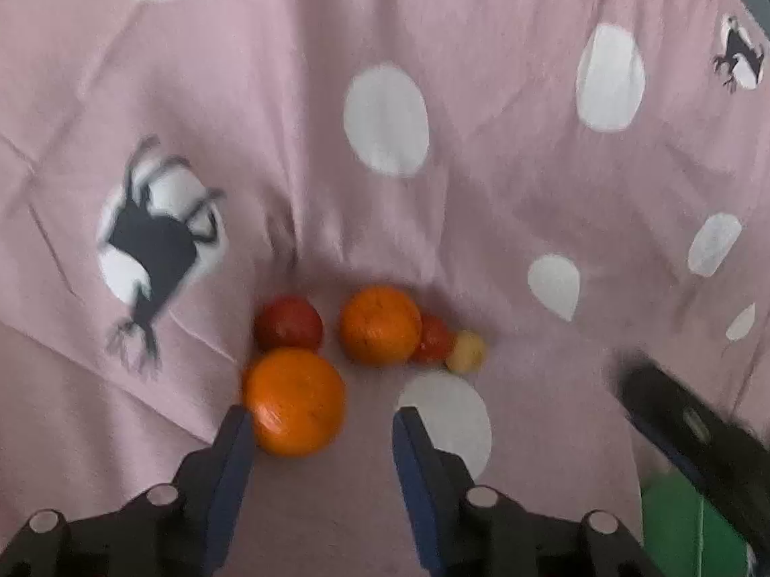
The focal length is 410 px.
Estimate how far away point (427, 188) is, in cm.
23.6
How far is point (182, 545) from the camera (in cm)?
6.7
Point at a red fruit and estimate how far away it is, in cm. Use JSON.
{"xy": [435, 346], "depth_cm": 22.0}
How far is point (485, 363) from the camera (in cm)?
25.1
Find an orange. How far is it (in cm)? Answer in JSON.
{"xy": [293, 392], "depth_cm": 15.5}
